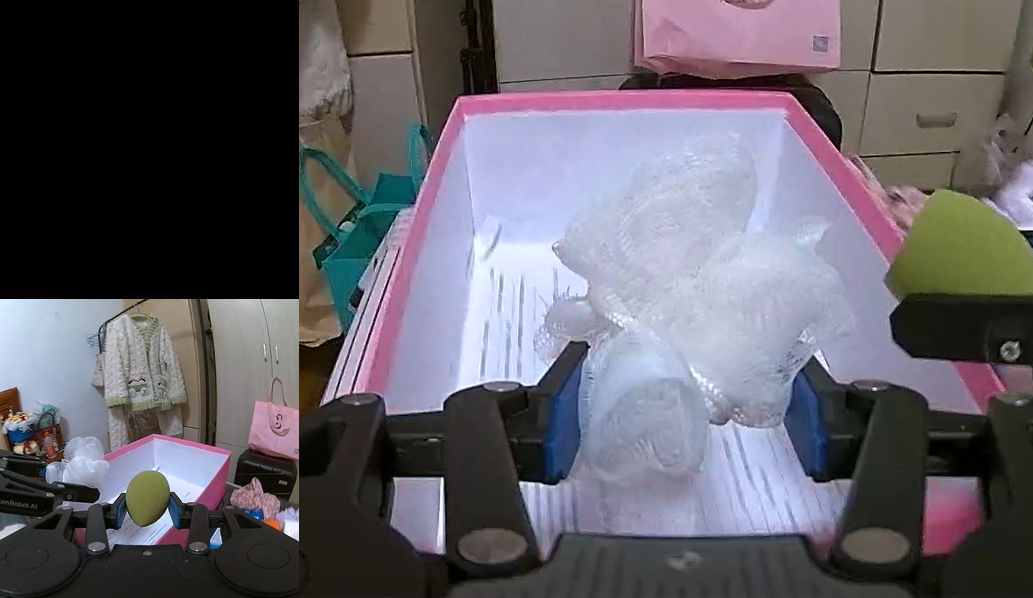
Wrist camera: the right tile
(1) In this picture, how far from the camera is the pink box at (834, 162) (inches)?
Solution: 12.7
(2) Tell me if the spot at pixel (475, 415) is farther away than the spot at pixel (330, 307). True or false?
Solution: False
(3) The spot at pixel (478, 118) nearer to the lens than the spot at pixel (540, 9)? True or false?
Solution: True
(4) Give me the depth of the spot at pixel (889, 552). I need it in inches.
Solution: 2.4
(5) Can you tell how far the spot at pixel (798, 256) is from the camera (inches)?
Solution: 5.4
(6) How far off is the spot at pixel (791, 169) from whoever took this picture (inches)?
Solution: 15.0
